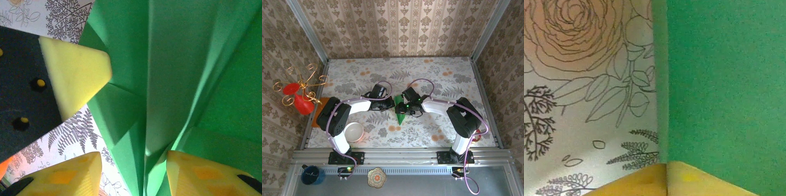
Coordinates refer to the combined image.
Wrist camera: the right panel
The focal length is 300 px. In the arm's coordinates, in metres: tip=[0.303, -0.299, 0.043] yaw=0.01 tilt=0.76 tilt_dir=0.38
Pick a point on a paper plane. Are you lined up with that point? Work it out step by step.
Paper plane: at (753, 67)
Spot straight below the gripper: (621, 150)
Error right in the picture ~ 0.035 m
Error up in the picture ~ 0.031 m
Picture right, in the arm's axes = (cos(yaw), sin(yaw)) = (cos(0.01), sin(0.01)) = (1.000, 0.010)
Picture up, in the arm's axes = (-sin(yaw), cos(yaw)) = (-0.010, 1.000)
Move = error right * picture right + error up * picture up = 0.035 * (1.000, 0.010) + 0.031 * (-0.010, 1.000) = (0.035, 0.031) m
Target = tip + move = (0.303, -0.299) + (0.035, 0.031) = (0.338, -0.268) m
Length of the move = sqrt(0.035**2 + 0.031**2) = 0.047 m
Lined up (within 0.02 m)? 0.047 >= 0.02, so no
